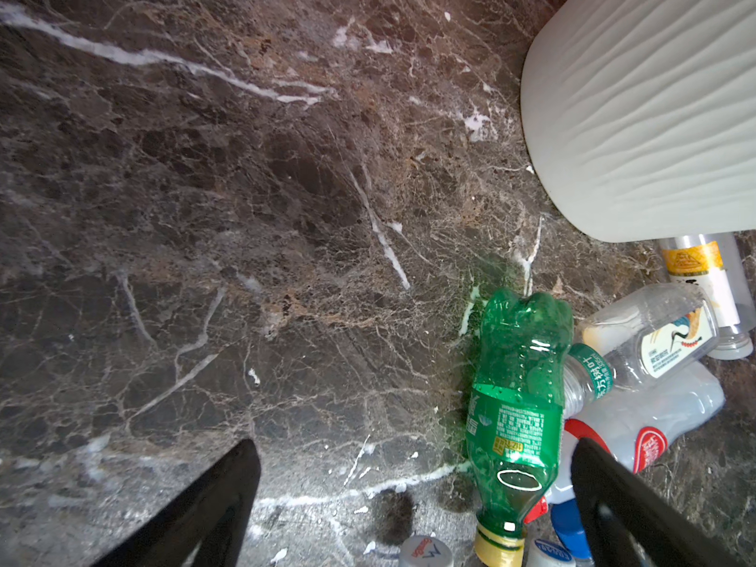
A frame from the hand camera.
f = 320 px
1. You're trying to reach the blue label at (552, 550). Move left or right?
The blue label at (552, 550)? right.
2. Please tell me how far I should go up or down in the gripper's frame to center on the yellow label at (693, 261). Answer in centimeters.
The gripper should go 4.6 centimeters down.
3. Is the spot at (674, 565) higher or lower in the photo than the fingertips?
In the photo, the spot at (674, 565) appears lower than the fingertips.
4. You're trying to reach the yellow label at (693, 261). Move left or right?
The yellow label at (693, 261)? right.
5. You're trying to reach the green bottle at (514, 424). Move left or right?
The green bottle at (514, 424)? right.
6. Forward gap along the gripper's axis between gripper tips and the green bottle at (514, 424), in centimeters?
Estimated 7.1 centimeters.
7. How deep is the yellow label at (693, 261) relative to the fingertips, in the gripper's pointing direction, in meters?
Around 0.229 meters forward.
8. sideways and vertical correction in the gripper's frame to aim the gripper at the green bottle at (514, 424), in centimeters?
It's 6.3 centimeters right and 7.3 centimeters down.
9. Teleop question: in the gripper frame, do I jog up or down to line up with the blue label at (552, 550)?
Move down.
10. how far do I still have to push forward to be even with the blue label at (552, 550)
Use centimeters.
That'd be 5.6 centimeters.
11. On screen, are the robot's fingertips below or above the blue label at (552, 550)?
In the image, the robot's fingertips are above the blue label at (552, 550).
